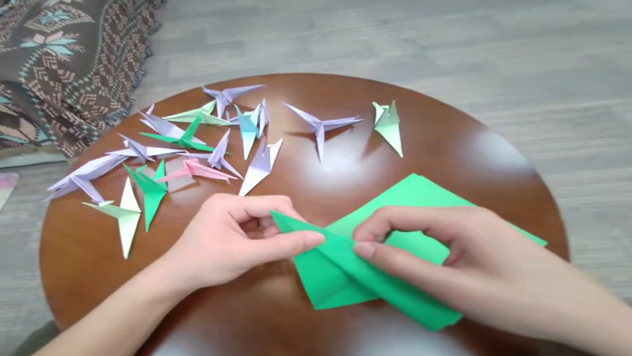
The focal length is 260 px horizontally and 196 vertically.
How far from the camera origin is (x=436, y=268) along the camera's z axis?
156 millimetres

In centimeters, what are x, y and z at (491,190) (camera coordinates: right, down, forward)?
(19.1, 2.1, 35.7)

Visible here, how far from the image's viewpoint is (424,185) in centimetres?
34.4

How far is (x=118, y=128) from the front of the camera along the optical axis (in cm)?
36.8

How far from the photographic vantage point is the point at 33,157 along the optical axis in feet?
3.042

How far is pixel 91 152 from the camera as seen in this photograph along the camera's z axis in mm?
327

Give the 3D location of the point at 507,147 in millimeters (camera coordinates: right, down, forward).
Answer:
(225, -45, 400)

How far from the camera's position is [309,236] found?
0.564ft

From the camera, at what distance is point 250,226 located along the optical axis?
0.670 ft

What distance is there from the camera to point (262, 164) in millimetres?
334

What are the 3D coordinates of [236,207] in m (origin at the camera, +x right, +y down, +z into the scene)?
(-0.054, 0.026, 0.173)

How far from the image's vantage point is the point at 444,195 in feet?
1.094
